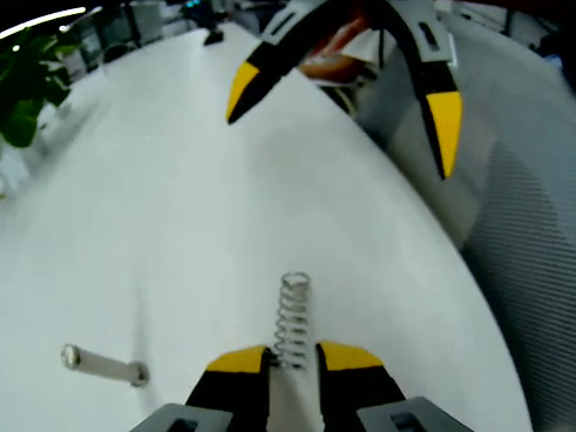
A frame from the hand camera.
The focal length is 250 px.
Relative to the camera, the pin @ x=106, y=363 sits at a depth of 8 centimetres.
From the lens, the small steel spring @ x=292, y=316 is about 13 centimetres away.
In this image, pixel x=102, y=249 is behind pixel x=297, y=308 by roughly 4 centimetres.
